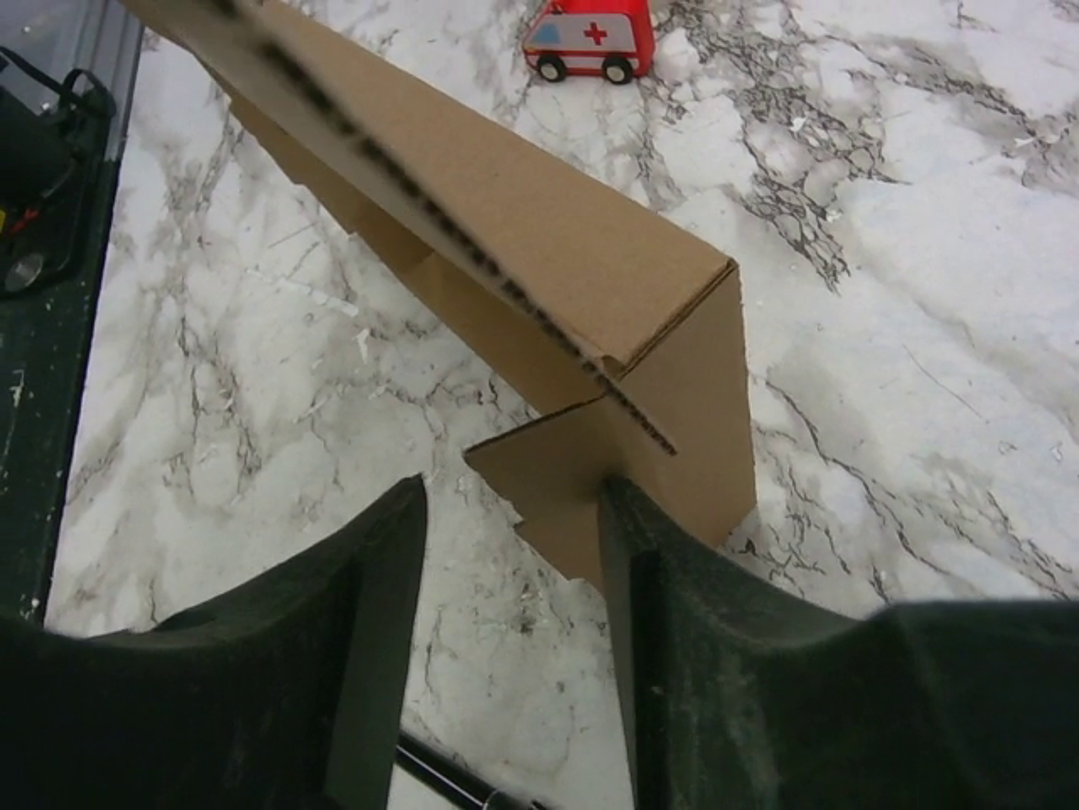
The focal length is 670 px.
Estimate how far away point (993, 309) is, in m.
0.232
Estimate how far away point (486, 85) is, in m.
0.377
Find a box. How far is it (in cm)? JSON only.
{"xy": [604, 311], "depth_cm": 12.0}
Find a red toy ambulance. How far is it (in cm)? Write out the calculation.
Position in the image: (582, 37)
Opposite edges: (525, 42), (653, 42)
Span in the image = 653 - 525 = 128 px
Physical span: about 6.8 cm
Distance = focal length * physical span / span in the image = 670 * 6.8 / 128 = 35.6 cm
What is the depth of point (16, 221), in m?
0.457
